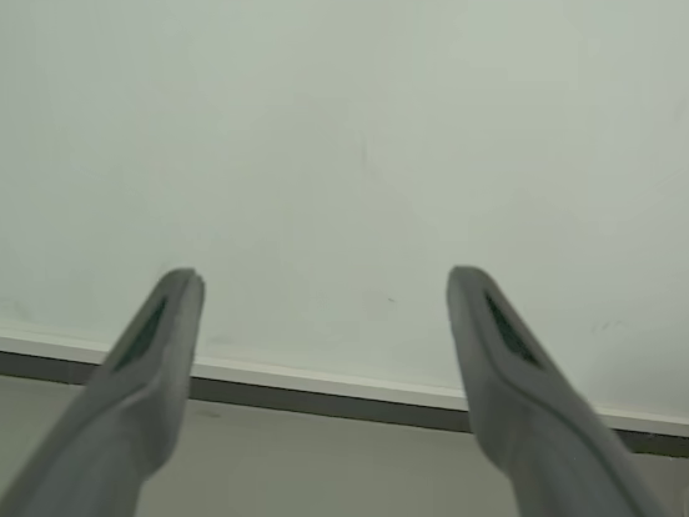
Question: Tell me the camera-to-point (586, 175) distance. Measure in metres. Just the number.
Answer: 0.696

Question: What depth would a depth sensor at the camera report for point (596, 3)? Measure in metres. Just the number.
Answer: 0.604

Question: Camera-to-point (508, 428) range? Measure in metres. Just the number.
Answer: 0.083

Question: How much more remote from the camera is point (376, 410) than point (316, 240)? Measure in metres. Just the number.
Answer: 0.130

